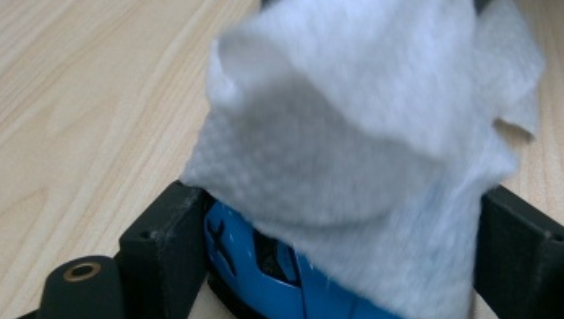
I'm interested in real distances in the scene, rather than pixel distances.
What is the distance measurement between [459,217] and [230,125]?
0.05 m

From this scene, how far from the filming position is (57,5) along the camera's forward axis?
174 millimetres

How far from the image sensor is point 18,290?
0.11 m

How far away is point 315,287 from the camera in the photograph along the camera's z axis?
0.07m

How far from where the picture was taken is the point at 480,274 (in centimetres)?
7.3

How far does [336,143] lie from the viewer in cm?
6.1

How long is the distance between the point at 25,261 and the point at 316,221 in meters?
0.10

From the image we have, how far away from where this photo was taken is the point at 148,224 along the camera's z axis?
0.07 metres

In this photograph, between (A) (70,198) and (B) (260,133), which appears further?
(A) (70,198)

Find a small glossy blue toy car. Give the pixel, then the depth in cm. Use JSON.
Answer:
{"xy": [281, 300], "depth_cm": 7.4}

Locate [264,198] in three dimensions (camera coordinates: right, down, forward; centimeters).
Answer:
(-0.3, 0.7, 6.6)

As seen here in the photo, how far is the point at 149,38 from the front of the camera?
0.16 meters

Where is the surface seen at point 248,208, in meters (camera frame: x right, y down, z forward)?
(-0.006, 0.010, 0.069)

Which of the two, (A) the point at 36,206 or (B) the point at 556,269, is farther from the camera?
(A) the point at 36,206

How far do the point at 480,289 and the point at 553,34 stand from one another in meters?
0.12

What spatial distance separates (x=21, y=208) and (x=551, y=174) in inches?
6.91

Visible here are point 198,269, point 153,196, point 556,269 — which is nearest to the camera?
point 556,269

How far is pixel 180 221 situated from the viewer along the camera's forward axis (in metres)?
0.07
